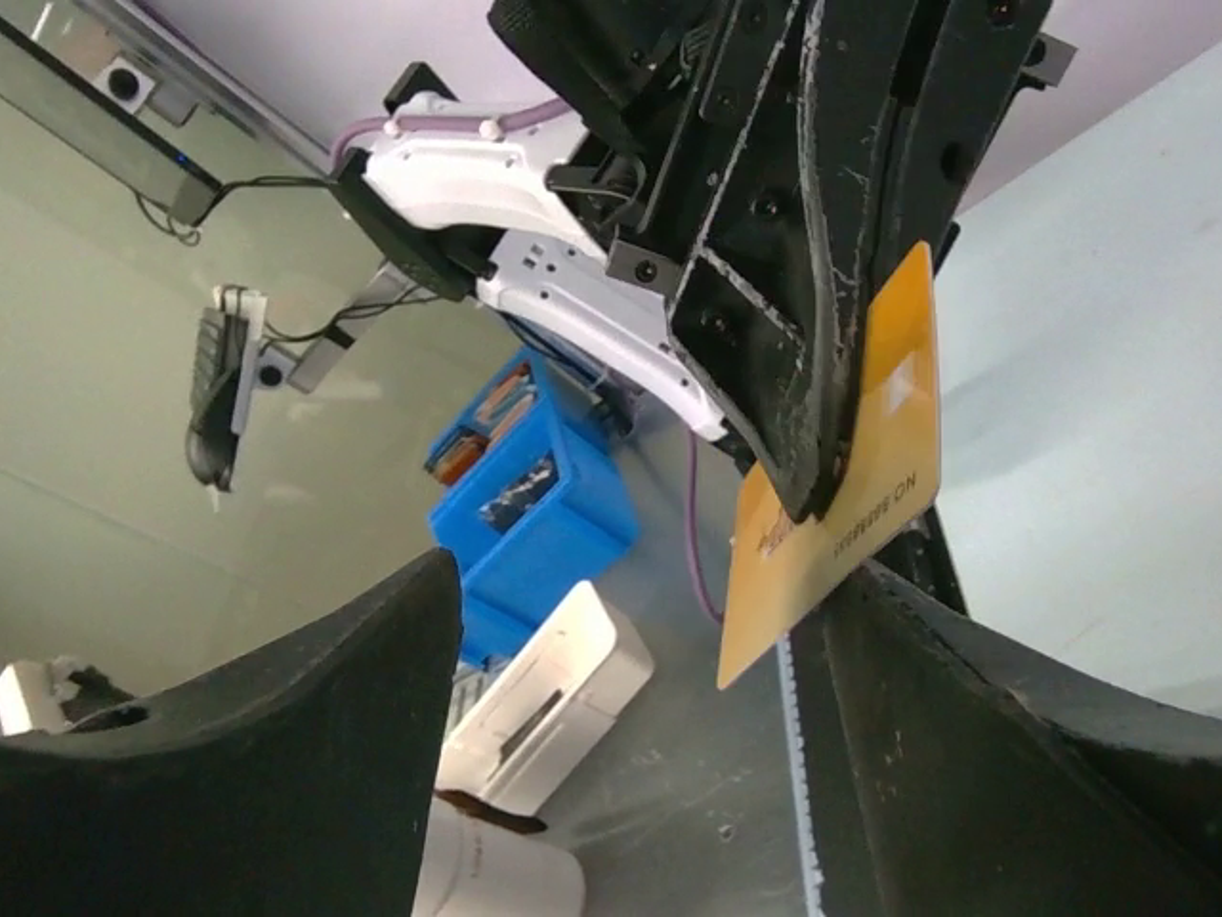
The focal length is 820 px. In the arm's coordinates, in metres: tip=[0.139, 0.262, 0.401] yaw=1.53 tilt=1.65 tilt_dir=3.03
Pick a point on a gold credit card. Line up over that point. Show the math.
Gold credit card: at (791, 564)
Spot straight below the gripper: (742, 628)
Offset right in the image: about 0.019 m
Offset up in the image: about 0.002 m
Image right, in the arm's axes = (cos(yaw), sin(yaw)) = (cos(1.53), sin(1.53)) = (0.041, 0.999)
Image up, in the arm's axes = (-sin(yaw), cos(yaw)) = (-0.999, 0.041)
Move = offset right * image right + offset up * image up = 0.019 * (0.041, 0.999) + 0.002 * (-0.999, 0.041) = (-0.001, 0.019) m
New position = tip + move = (0.139, 0.262) + (-0.001, 0.019) = (0.138, 0.281) m
Distance to move = sqrt((-0.001)^2 + 0.019^2) = 0.019 m
Lined up before moving (within 0.02 m)? 0.019 < 0.02, so yes
